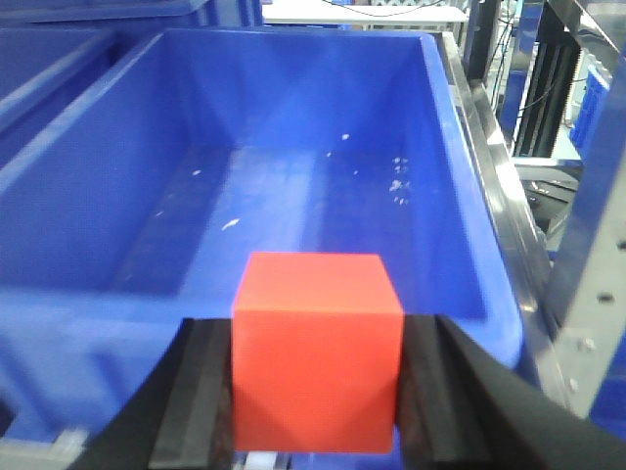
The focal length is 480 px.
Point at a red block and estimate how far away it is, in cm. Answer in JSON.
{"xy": [318, 322], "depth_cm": 9.6}
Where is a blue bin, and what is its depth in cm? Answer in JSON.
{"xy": [74, 53], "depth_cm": 55.6}
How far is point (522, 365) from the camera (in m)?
0.421
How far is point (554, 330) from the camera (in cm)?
42.3
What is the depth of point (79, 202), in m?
0.440
